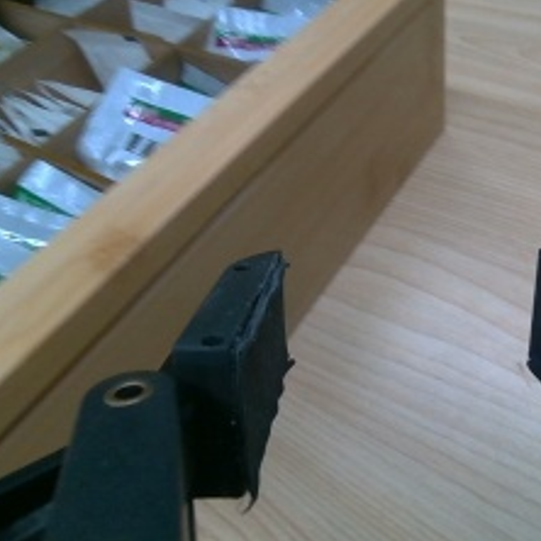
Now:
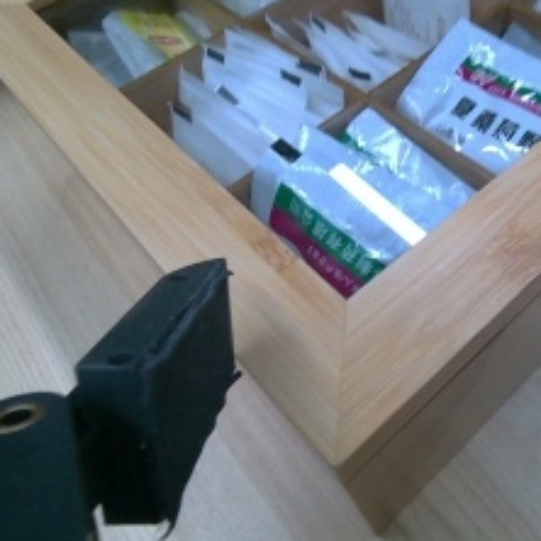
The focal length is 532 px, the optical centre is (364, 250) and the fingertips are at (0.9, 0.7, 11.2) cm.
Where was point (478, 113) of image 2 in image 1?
[145, 144]
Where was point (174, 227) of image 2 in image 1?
out of view
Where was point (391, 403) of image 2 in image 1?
out of view
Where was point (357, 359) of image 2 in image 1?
out of view
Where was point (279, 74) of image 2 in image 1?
out of view
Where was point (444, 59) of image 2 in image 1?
[112, 104]
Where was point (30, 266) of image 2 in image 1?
out of view
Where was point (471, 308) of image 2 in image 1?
[60, 303]
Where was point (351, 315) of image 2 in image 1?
out of view
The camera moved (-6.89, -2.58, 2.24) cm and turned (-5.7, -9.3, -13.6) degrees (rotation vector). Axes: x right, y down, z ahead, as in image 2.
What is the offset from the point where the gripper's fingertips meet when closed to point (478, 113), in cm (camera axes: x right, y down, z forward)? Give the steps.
Match in image 1: (145, 144)
Lens distortion: small
With the camera's turn undone = (145, 144) rotated by (5.7, 9.3, 13.6) degrees = (271, 56)
Shift in x = 271 - 478 = -207 px
Pixels from centre = 271 - 364 = -93 px
Depth = (focal length · move right - pixels from centre · move ahead) / shift = (532 · (-6.89) - (-93) · 2.24) / (-207) = (-3665.48 - (-208.32)) / (-207) = -3457.16 / (-207) = 16.7 cm
Right of the camera = (x - centre x) · depth / focal length = (478 - 364) · 16.7 / 532 = 3.6 cm
Down from the camera = (y - centre y) · depth / focal length = (113 - 250) · 16.7 / 532 = -4.3 cm
From the fingertips = (right, down, depth) - fingertips = (3.6, -4.3, 16.7) - (0.9, 0.7, 11.2) = (2.7, -5.0, 5.5) cm
Between the fingers? no
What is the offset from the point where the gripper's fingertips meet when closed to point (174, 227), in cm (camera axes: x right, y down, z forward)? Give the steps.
Match in image 1: out of view, so can't triangulate
Estimated depth ≈ 12.4 cm
Right of the camera = (x - centre x) · depth / focal length = (174 - 364) · 12.4 / 532 = -4.4 cm
Down from the camera = (y - centre y) · depth / focal length = (227 - 250) · 12.4 / 532 = -0.5 cm
From the fingertips = (right, down, depth) - fingertips = (-4.4, -0.5, 12.4) - (0.9, 0.7, 11.2) = (-5.3, -1.2, 1.2) cm
Between the fingers? no
